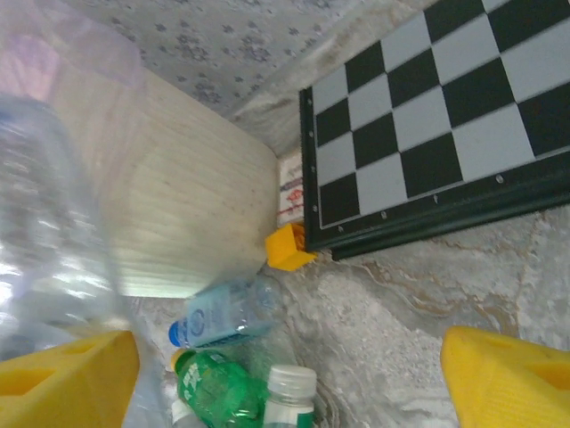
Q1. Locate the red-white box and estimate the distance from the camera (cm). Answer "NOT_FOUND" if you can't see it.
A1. x=290, y=189, 37.5 cm

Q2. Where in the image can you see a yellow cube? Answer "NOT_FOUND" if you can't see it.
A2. x=290, y=247

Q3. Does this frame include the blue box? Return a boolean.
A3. false

